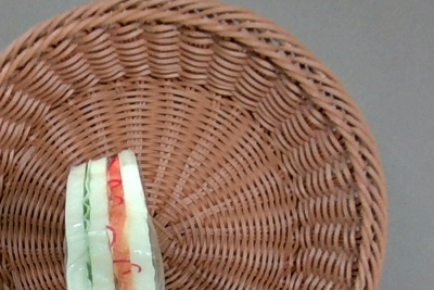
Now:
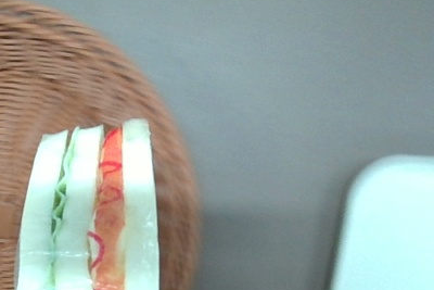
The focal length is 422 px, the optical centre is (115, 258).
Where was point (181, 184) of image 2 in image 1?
out of view
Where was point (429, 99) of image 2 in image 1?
out of view
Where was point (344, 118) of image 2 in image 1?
out of view
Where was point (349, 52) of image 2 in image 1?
out of view
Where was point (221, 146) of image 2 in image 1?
hidden
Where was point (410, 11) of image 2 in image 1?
out of view
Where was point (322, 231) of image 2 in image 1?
out of view
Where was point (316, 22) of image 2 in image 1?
out of view
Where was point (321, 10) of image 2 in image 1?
out of view
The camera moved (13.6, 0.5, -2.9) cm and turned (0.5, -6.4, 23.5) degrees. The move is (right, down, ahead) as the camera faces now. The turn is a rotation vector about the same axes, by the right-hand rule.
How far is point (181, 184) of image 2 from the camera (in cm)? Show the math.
Same point in image 1: out of view, so can't triangulate
Depth ≈ 27.3 cm
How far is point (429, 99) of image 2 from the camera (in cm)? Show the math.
Same point in image 1: out of view, so can't triangulate
Depth ≈ 30.1 cm
